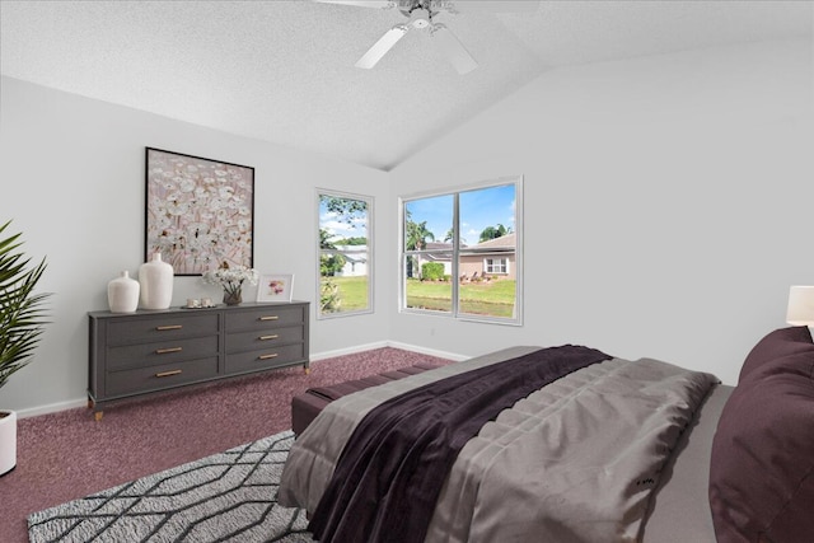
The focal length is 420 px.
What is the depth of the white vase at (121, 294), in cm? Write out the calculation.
Opposite edges: (125, 270), (124, 313)
True size ~ 33.5 cm
Size in the image = sqrt((125 - 124)**2 + (313 - 270)**2) = 43 px
Distance from the camera = focal length * true size / size in the image = 420 * 33.5 / 43 = 327.2 cm
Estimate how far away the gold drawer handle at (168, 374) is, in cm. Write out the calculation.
Opposite edges: (155, 376), (182, 371)
True size ~ 21.5 cm
Size in the image = sqrt((182 - 155)**2 + (376 - 371)**2) = 27 px
Distance from the camera = focal length * true size / size in the image = 420 * 21.5 / 27 = 334.4 cm
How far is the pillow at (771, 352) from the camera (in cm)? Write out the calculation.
Opposite edges: (739, 373), (813, 337)
True size ~ 34.0 cm
Size in the image = sqrt((813 - 739)**2 + (373 - 337)**2) = 82 px
Distance from the camera = focal length * true size / size in the image = 420 * 34.0 / 82 = 174.1 cm
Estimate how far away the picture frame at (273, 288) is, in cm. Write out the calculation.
Opposite edges: (257, 288), (293, 288)
True size ~ 38.2 cm
Size in the image = 293 - 257 = 36 px
Distance from the camera = focal length * true size / size in the image = 420 * 38.2 / 36 = 445.7 cm
